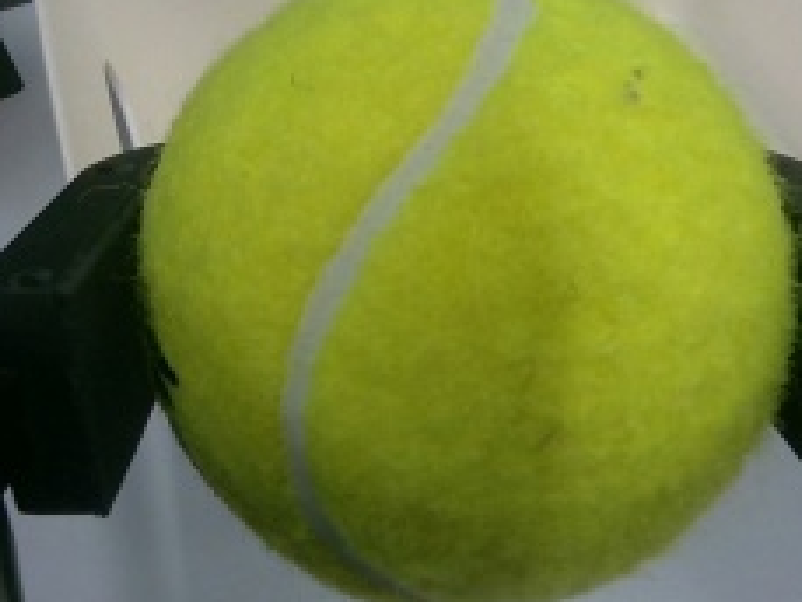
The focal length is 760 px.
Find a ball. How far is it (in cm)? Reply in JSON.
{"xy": [464, 239], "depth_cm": 6.1}
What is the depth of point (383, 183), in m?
0.062
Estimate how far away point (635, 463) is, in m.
0.063
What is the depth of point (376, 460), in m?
0.063
